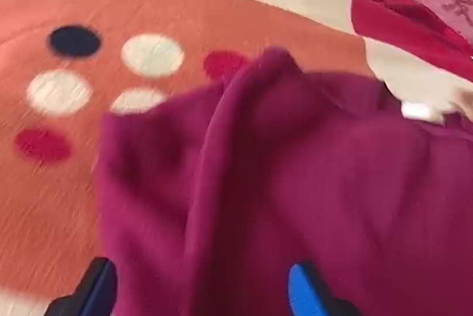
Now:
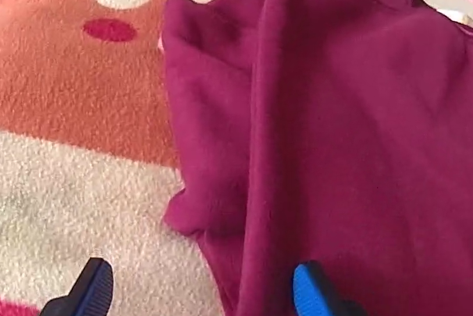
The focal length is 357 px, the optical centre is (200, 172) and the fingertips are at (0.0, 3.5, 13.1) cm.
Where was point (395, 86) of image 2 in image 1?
[345, 217]
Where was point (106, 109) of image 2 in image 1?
[40, 253]
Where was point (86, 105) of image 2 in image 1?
[20, 248]
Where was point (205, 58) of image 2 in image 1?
[141, 197]
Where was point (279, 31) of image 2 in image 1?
[221, 165]
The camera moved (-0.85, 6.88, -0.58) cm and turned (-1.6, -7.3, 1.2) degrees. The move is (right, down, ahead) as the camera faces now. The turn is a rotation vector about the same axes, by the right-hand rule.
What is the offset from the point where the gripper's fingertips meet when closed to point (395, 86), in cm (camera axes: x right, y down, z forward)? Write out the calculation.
Match in image 1: (345, 217)
Lens distortion: too large to triangulate
Estimated depth ≈ 17.3 cm
Right of the camera ≈ 10.9 cm
Down from the camera ≈ -4.8 cm
From the fingertips = (right, down, depth) − fingertips = (10.9, -4.8, 17.3) − (0.0, 3.5, 13.1) = (10.9, -8.3, 4.2) cm
Between the fingers? no
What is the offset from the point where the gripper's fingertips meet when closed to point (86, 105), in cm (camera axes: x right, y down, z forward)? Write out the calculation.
Match in image 1: (20, 248)
Lens distortion: too large to triangulate
Estimated depth ≈ 17.5 cm
Right of the camera ≈ -5.9 cm
Down from the camera ≈ -3.5 cm
From the fingertips = (right, down, depth) − fingertips = (-5.9, -3.5, 17.5) − (0.0, 3.5, 13.1) = (-5.9, -7.0, 4.4) cm
Between the fingers? no
